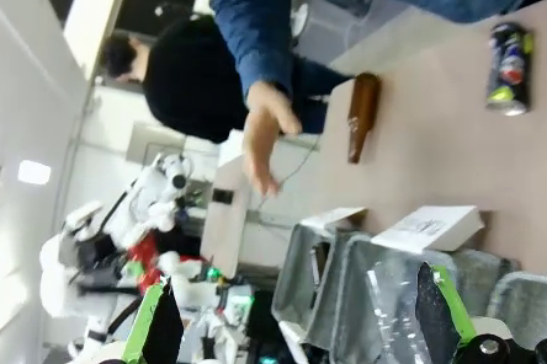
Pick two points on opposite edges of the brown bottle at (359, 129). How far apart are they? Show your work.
True size ≈ 19.3 cm
Endpoints: (353, 163), (369, 73)
Size in pixels = √((369 - 353)² + (163 - 73)²) = 91 px
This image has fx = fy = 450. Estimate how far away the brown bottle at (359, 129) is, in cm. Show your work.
Depth = focal length × true size / size in pixels = 450 × 19.3 / 91 = 95.4 cm
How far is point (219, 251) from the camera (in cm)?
223.3
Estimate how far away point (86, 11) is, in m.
4.93
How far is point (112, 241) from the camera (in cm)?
84.0
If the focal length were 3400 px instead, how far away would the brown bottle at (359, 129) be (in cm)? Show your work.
Depth = focal length × true size / size in pixels = 3400 × 19.3 / 91 = 721.1 cm
